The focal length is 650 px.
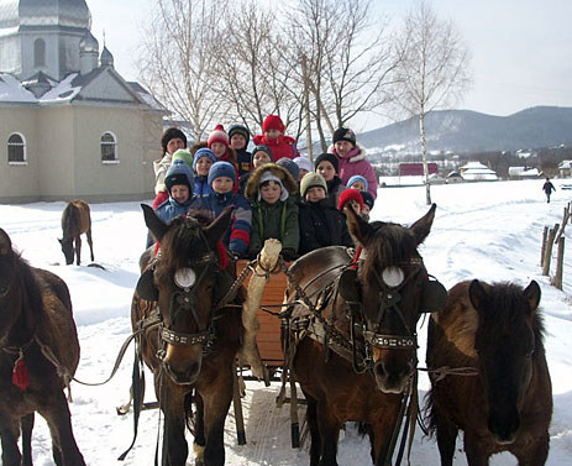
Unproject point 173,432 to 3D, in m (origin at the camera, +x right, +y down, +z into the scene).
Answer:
(-0.69, 1.21, 3.93)

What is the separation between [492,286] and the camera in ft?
12.0

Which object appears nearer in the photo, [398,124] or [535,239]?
[535,239]

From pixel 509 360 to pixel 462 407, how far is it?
2.19ft

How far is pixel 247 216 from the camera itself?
527cm

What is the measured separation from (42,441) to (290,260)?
253 centimetres

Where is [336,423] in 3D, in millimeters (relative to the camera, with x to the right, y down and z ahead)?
(305, 1152, 3938)

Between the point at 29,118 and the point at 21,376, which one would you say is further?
the point at 29,118

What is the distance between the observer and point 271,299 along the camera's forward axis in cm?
528

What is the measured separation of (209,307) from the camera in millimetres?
3711

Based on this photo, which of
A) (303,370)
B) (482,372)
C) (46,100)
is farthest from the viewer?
(46,100)

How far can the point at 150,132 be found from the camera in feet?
96.0

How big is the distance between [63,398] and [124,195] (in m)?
30.0

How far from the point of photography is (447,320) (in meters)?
4.31

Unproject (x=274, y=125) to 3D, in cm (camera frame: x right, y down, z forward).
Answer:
(-13, -128, 768)

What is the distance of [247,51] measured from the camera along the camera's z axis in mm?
21656

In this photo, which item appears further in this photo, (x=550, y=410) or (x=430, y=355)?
(x=430, y=355)

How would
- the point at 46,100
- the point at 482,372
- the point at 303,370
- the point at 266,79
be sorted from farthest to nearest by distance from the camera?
the point at 46,100 → the point at 266,79 → the point at 303,370 → the point at 482,372

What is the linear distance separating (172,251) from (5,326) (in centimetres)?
107

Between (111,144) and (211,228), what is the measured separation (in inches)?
1202

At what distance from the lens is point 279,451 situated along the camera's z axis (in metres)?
5.23

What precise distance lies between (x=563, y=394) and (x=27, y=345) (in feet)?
14.3

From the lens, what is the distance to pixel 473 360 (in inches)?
151
